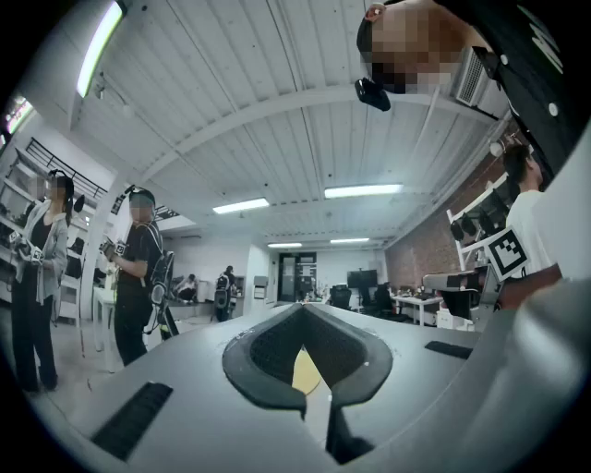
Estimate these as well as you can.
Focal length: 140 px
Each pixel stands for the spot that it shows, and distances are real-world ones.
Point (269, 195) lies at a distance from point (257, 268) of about 9 ft.
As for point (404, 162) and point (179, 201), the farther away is point (179, 201).
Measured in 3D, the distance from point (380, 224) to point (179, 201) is 19 ft.
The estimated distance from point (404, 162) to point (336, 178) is 4 ft.
